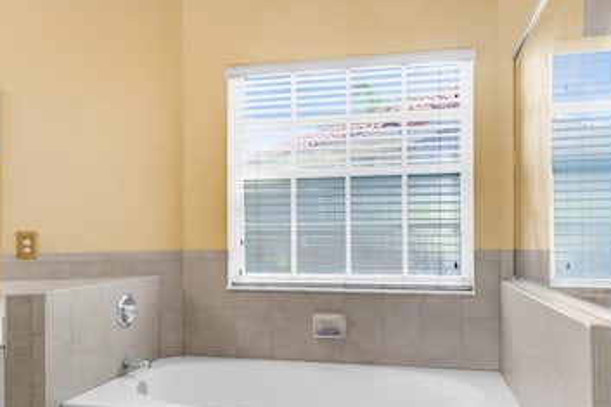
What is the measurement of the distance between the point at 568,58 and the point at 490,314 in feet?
4.44

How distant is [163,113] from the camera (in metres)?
3.13

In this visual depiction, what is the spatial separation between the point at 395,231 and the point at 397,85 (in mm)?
735

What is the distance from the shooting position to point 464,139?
2909 mm

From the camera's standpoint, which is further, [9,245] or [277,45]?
[277,45]

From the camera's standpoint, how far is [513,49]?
2.81m

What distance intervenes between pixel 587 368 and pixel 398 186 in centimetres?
164

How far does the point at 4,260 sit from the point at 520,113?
2421 mm

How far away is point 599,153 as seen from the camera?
1513mm

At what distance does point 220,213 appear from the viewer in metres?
3.13

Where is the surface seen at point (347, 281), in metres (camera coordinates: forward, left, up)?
(2.97, -0.21, -0.41)

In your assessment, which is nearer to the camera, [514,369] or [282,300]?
[514,369]

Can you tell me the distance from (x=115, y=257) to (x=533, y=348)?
1971 mm

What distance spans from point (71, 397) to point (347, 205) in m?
1.57

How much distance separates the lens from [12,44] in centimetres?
267

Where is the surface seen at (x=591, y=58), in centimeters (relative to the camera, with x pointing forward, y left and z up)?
(164, -78, 39)

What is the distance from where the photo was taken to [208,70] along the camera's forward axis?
3.19 meters

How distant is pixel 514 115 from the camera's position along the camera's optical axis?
2788mm

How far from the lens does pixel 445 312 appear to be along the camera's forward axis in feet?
9.34

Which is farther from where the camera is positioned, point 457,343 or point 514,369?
point 457,343

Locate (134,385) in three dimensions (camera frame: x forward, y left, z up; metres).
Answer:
(2.49, 0.76, -0.80)
